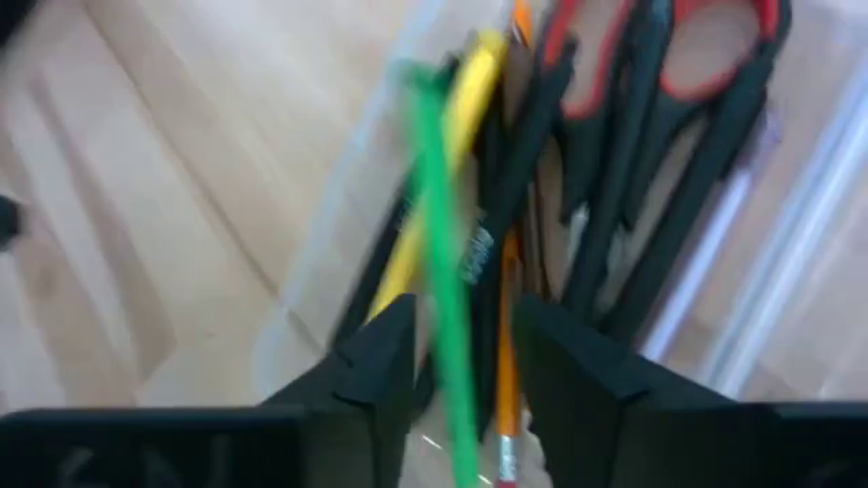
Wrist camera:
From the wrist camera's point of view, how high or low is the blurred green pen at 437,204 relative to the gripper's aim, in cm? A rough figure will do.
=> up by 2
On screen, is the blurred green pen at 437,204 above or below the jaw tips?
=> Above
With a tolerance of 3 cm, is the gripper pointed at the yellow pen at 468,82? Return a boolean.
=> False
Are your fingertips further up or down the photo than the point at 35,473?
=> Up
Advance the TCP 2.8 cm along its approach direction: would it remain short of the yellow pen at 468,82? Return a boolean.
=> True
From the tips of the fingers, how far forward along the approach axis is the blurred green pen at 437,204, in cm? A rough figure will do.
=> 4
